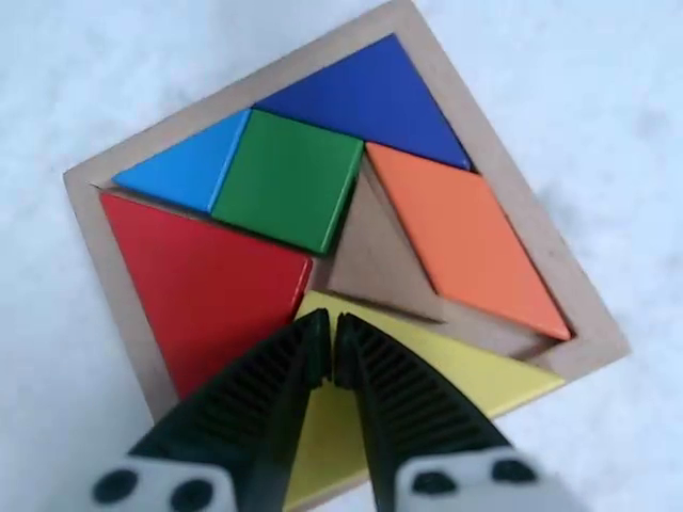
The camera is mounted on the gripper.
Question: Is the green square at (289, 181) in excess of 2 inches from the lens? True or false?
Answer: True.

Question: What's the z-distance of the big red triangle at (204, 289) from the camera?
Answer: 5.6 inches.

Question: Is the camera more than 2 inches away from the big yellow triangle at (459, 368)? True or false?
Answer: True.

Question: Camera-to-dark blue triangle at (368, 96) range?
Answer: 5.7 inches.

